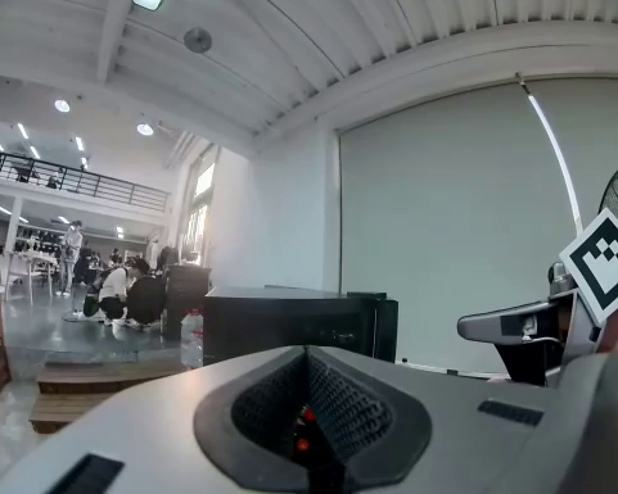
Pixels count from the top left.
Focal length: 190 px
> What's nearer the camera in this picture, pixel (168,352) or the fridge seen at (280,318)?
The fridge seen at (280,318).
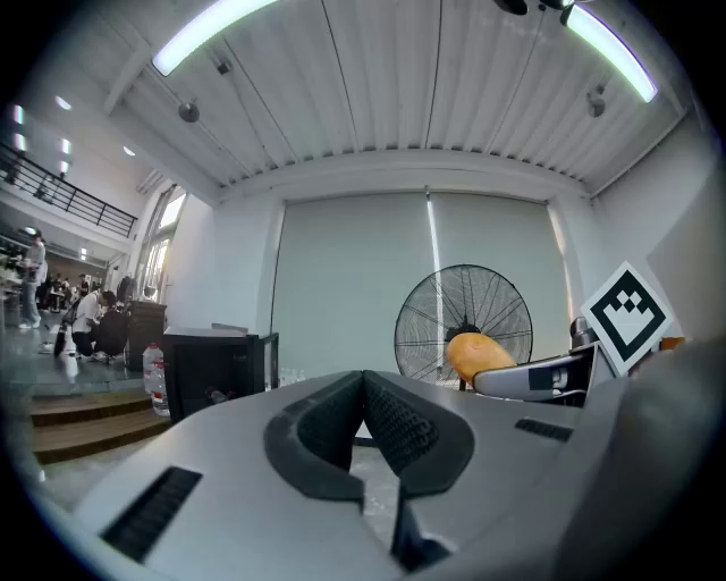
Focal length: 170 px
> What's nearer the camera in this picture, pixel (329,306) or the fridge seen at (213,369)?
The fridge seen at (213,369).
